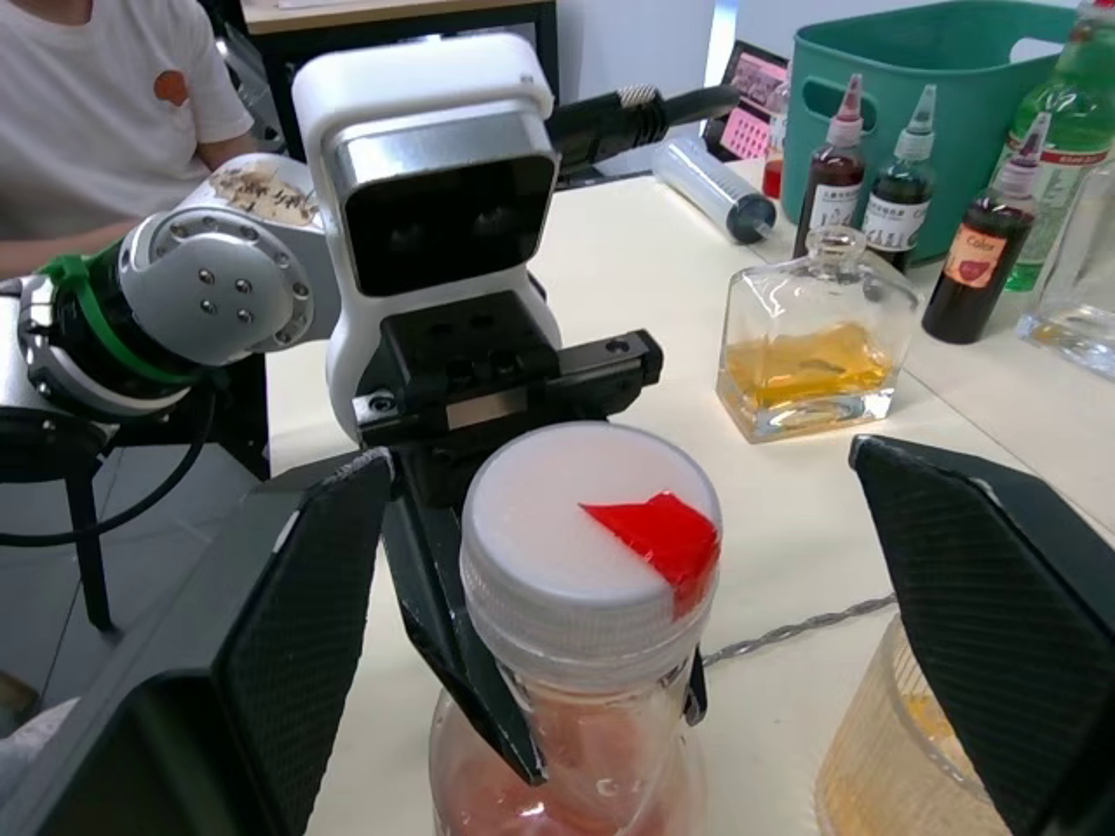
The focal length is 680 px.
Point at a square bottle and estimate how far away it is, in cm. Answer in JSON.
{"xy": [816, 342], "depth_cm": 37.6}
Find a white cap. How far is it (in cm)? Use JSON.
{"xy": [586, 533], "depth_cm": 9.0}
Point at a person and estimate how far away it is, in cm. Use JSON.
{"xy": [103, 105], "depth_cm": 86.7}
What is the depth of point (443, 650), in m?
0.121
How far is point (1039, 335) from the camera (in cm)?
45.2
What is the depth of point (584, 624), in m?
0.084
